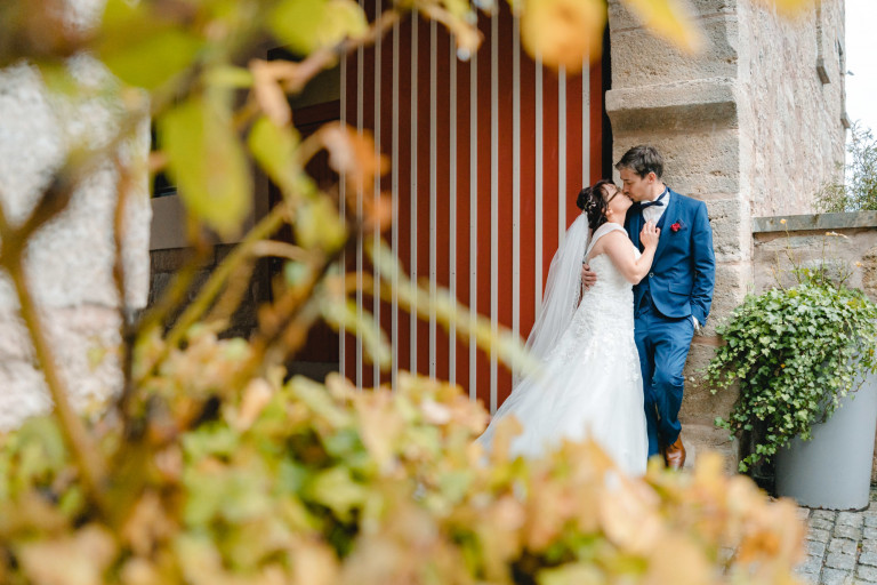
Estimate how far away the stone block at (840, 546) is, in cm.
300.0
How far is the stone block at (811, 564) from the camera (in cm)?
277.9
